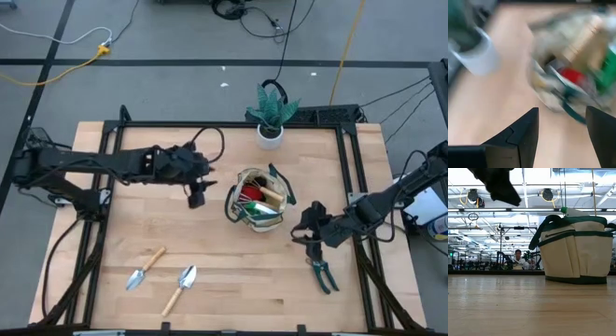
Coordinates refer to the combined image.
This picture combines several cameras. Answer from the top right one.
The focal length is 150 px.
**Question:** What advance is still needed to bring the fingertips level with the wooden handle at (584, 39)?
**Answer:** 0.18 m

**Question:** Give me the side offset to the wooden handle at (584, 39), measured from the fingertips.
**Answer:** right: 0.05 m

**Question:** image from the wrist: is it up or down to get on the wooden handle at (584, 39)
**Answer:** up

